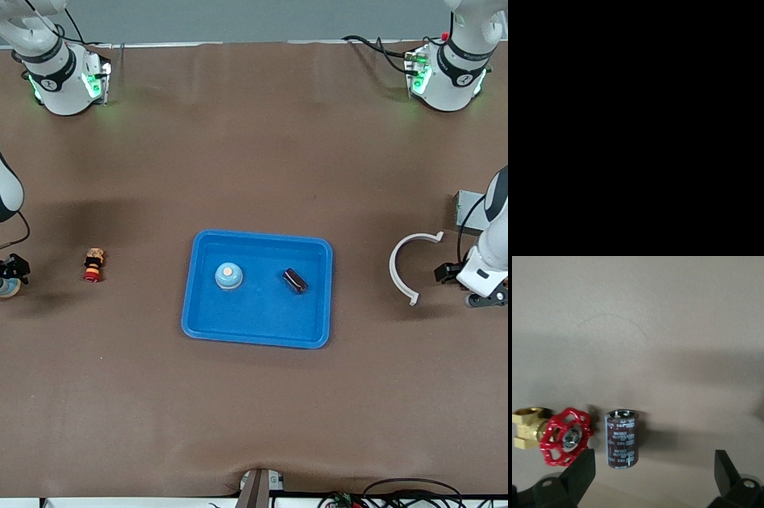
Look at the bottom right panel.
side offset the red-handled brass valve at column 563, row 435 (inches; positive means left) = +2.9
